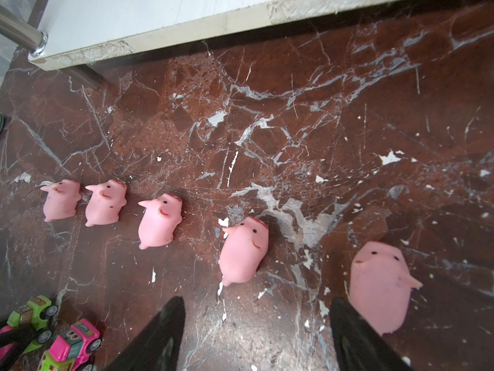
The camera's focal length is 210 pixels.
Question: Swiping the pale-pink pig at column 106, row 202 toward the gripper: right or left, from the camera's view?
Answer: Right

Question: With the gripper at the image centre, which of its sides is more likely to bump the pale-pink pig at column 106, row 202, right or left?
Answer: Left

